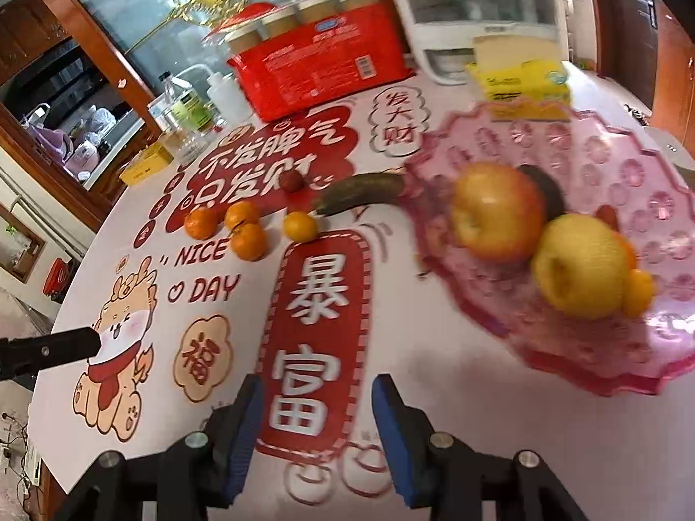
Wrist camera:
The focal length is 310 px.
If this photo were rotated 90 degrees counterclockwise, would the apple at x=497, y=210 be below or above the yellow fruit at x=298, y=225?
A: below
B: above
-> B
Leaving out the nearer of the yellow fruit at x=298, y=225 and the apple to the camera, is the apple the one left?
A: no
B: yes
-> A
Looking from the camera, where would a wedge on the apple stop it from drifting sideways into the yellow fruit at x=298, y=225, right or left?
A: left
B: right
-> A
